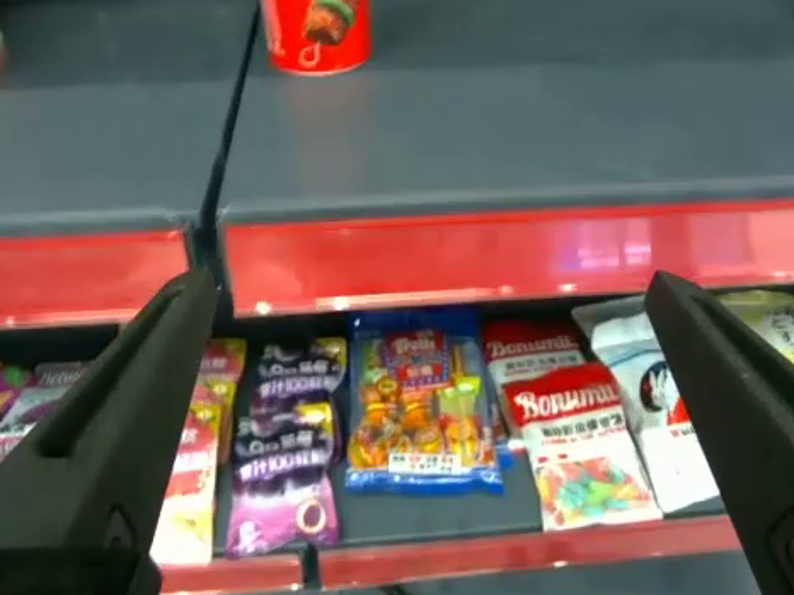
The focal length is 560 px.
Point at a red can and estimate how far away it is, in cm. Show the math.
Pixel: (316, 24)
Opposite edges: (266, 35), (368, 35)
Span in pixels = 368 - 266 = 102 px
True span ≈ 6.4 cm
Depth = focal length * true span / span in pixels = 560 * 6.4 / 102 = 35.1 cm
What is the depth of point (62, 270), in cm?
25.9
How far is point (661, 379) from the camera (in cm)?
63.3
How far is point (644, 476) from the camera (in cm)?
59.8
